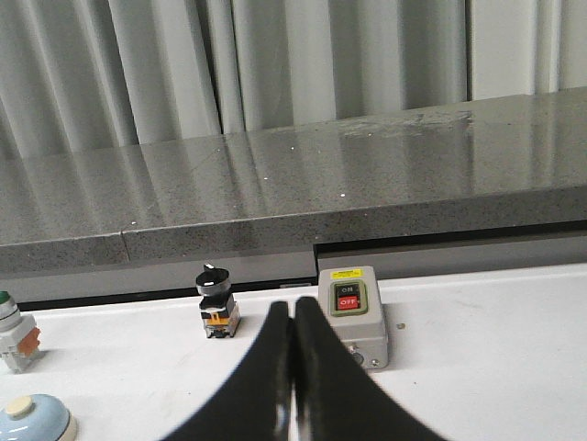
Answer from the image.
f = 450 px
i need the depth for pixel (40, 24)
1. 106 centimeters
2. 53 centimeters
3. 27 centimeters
1
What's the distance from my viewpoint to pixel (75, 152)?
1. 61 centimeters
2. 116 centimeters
2
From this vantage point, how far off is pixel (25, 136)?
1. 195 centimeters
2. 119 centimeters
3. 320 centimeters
2
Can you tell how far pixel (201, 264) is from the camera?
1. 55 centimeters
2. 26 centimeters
1
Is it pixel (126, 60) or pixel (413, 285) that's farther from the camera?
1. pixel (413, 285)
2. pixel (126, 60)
2
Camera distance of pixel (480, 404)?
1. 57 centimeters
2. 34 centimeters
2
